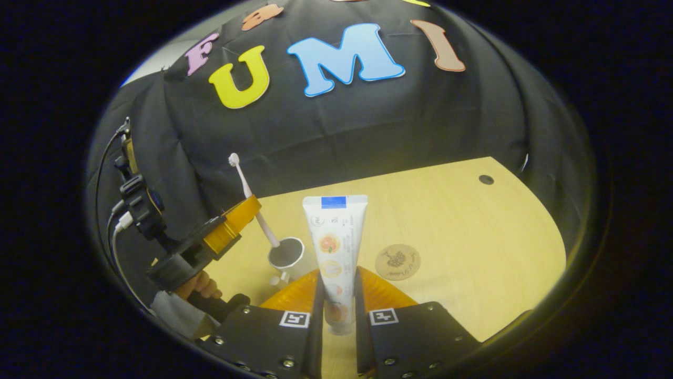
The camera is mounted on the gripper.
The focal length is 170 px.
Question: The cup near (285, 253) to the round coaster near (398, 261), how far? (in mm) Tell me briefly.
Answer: It comes to 226 mm.

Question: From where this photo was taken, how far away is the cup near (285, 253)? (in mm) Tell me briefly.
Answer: Its depth is about 300 mm.

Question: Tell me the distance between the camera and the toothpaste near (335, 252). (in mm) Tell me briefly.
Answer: It's about 104 mm away.

